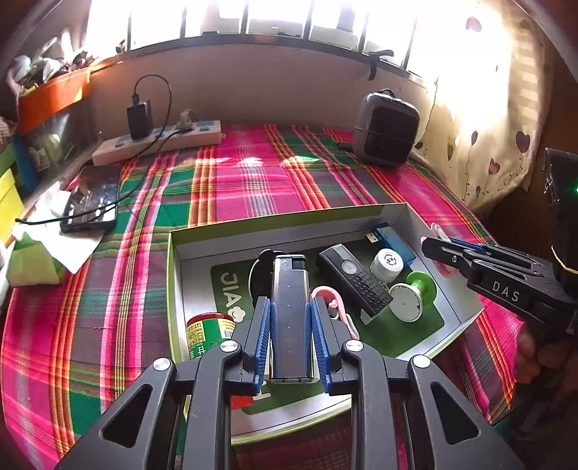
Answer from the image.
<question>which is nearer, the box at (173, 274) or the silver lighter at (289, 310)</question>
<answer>the silver lighter</answer>
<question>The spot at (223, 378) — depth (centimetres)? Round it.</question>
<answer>Its depth is about 6 centimetres.</answer>
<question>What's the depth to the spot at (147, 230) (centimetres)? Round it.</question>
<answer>Somewhere near 19 centimetres.</answer>
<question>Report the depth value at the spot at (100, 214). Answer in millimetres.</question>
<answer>I'd say 178 millimetres.</answer>
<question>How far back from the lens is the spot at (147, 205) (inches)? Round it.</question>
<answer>8 inches.</answer>
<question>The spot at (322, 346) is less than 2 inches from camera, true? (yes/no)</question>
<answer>no</answer>
